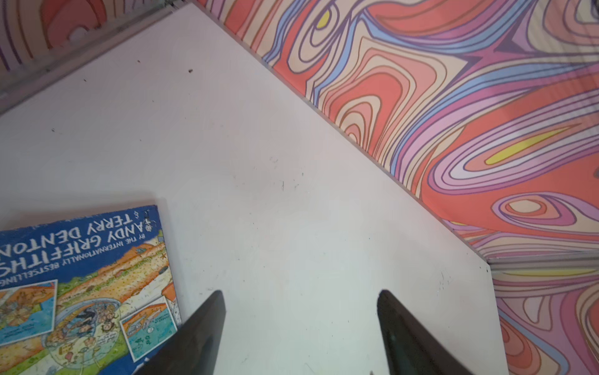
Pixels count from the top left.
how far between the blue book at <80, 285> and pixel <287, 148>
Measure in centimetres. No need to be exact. The distance is about 32 cm.
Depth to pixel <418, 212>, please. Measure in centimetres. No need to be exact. Close to 59 cm.
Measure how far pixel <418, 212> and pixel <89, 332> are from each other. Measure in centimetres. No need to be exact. Looks like 66 cm.
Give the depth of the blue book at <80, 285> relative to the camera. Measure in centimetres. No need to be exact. Looks like 19 cm.
